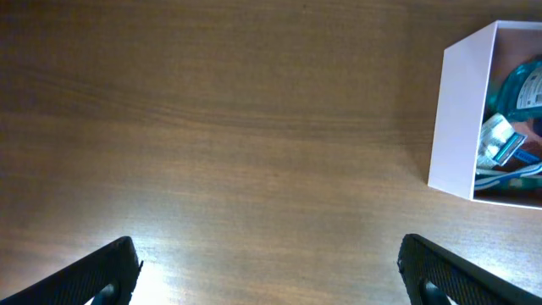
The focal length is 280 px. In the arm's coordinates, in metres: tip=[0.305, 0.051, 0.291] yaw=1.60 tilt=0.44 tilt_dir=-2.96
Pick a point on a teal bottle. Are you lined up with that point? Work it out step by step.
Teal bottle: pixel (517, 102)
Where the gripper would land: (286, 172)
Error right in the image ≈ 0.283 m
Error up in the image ≈ 0.094 m
Image right, in the arm's axes = (cos(yaw), sin(yaw)) = (cos(1.60), sin(1.60)) = (-0.029, 1.000)
Image up, in the arm's axes = (-sin(yaw), cos(yaw)) = (-1.000, -0.029)
Move = error right * image right + error up * image up = 0.283 * (-0.029, 1.000) + 0.094 * (-1.000, -0.029) = (-0.102, 0.280) m
New position = tip + move = (0.305, 0.051) + (-0.102, 0.280) = (0.203, 0.331) m
Length of the move = sqrt((-0.102)^2 + 0.280^2) = 0.298 m
Lined up (within 0.02 m)? 0.298 >= 0.02, so no
